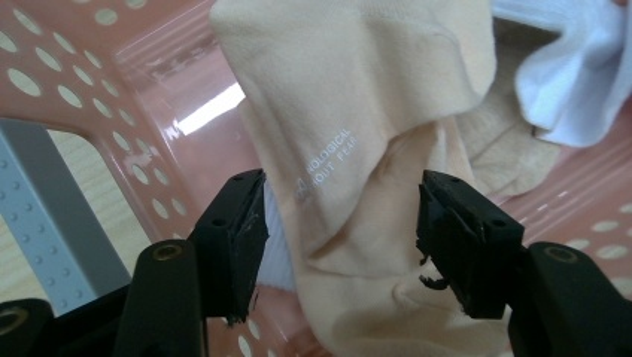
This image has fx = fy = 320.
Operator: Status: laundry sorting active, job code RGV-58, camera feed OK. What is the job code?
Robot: The job code is RGV-58.
Operator: What's the camera depth reading for the beige sock at (x=365, y=149)? Give it in centimetres.
Robot: 11.6 centimeters.
Operator: Estimate depth: the pink basket at (x=90, y=95). Give it in centimetres.
Robot: 12.2 centimeters.
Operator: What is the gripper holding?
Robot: Nothing yet
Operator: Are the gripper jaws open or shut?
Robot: The gripper jaws are open.
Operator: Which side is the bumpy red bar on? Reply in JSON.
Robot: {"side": "left", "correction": "the bumpy bar is grey, not red"}
